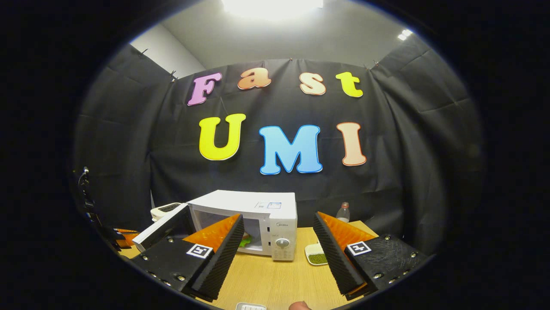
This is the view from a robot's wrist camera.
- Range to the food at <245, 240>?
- 449 mm
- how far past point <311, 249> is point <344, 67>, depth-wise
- 361 mm
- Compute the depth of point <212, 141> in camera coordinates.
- 782 mm
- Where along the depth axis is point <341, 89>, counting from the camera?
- 767 mm
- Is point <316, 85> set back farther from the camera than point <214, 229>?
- Yes
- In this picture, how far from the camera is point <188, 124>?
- 804 mm
